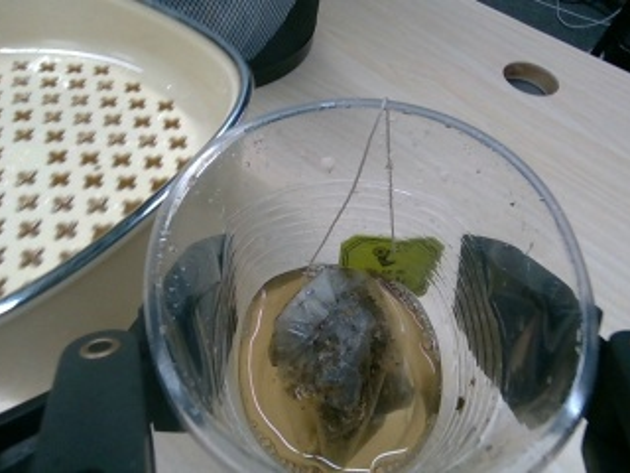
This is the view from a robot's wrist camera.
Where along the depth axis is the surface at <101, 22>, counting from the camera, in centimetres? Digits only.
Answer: 17.6
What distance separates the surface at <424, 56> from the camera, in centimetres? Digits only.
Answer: 38.9
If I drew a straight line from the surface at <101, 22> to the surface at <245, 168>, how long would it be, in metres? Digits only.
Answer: 0.117
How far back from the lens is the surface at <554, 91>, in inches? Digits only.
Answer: 15.0
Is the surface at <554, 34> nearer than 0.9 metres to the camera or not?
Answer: nope
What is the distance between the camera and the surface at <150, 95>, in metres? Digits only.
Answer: 0.172
